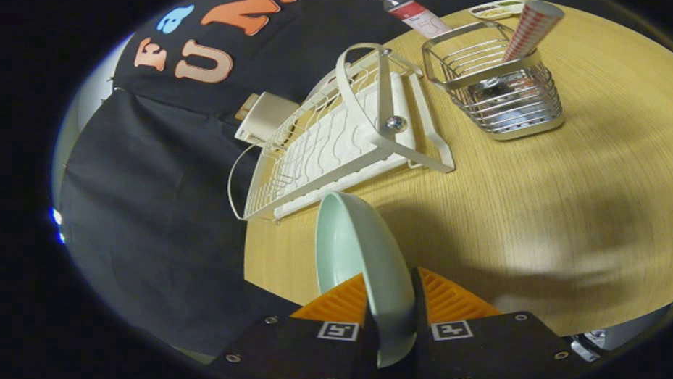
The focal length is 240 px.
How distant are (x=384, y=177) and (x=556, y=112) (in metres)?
0.232

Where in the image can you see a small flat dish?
(498, 9)

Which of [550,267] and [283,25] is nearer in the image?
[550,267]

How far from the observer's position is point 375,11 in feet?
1.634

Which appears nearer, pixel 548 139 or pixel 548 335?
pixel 548 335

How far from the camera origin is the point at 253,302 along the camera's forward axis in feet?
3.134

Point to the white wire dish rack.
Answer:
(346, 130)

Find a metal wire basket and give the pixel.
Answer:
[498, 90]

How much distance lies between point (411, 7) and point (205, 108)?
86.1 cm

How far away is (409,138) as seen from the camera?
29.1cm

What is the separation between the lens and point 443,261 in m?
0.206

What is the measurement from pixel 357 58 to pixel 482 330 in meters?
0.727

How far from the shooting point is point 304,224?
0.469 metres

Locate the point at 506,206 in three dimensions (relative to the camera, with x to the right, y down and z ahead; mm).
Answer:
(148, 14, 169)

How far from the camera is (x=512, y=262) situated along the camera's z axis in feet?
0.481

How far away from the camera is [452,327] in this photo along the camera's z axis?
0.068 meters

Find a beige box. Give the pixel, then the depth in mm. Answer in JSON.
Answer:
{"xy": [266, 117], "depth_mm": 703}

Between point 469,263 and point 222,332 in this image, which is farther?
point 222,332

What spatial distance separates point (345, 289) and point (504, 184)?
170mm

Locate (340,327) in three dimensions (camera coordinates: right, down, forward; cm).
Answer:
(-0.1, 5.3, 8.0)

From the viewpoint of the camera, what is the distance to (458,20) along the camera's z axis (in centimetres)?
32.4

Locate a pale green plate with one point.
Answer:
[361, 253]

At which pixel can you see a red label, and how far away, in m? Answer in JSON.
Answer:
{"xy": [411, 13], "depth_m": 0.325}
